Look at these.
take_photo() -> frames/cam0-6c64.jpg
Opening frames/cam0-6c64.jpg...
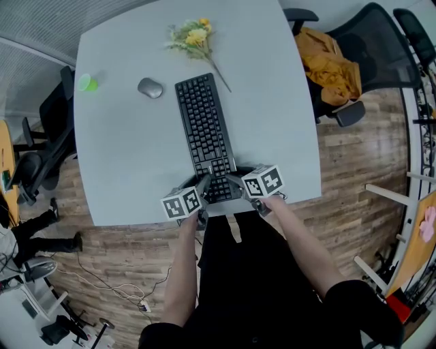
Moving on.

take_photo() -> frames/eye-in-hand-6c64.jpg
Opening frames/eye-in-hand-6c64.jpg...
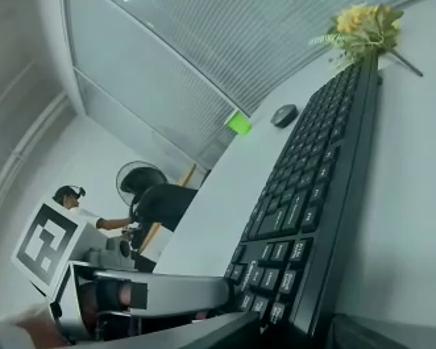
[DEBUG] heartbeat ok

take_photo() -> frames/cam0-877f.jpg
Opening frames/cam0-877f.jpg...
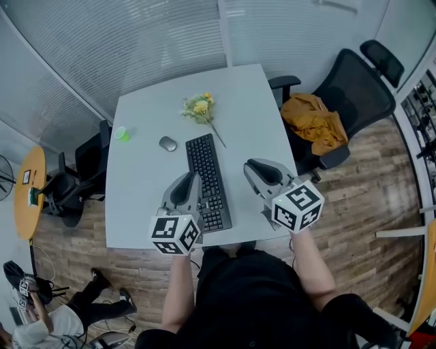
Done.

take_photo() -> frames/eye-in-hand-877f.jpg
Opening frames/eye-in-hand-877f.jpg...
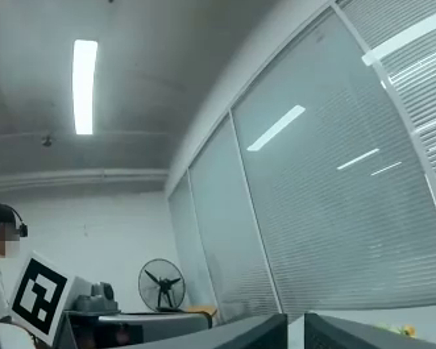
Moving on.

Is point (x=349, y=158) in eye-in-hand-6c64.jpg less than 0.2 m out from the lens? Yes
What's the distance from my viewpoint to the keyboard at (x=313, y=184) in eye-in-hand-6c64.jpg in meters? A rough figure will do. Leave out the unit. 0.12
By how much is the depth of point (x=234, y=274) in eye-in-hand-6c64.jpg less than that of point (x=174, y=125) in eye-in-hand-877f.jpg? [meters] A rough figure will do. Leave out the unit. 2.91
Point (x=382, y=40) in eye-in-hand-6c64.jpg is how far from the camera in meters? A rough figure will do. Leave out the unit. 0.24
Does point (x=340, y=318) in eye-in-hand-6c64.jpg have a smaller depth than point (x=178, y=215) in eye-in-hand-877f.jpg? Yes
